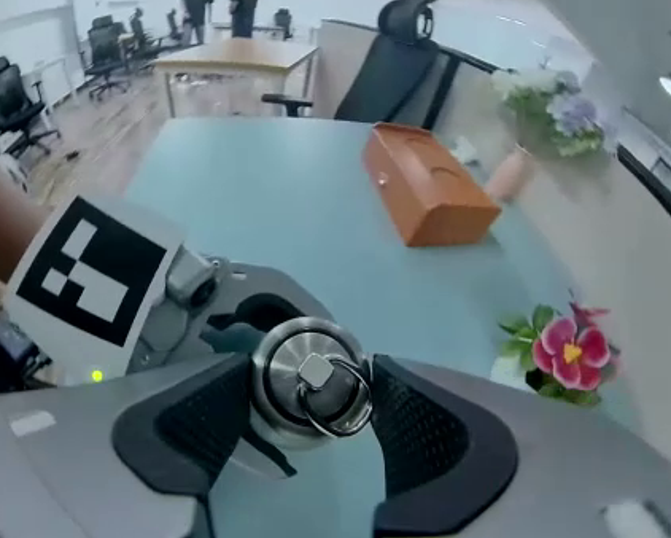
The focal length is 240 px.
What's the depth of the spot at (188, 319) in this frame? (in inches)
4.8 in
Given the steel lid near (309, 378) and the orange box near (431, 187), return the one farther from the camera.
the orange box
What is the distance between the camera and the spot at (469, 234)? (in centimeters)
36.2 cm
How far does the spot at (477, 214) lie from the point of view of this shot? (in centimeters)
32.4 cm
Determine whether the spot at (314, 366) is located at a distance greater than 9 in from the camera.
no
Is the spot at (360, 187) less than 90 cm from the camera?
yes
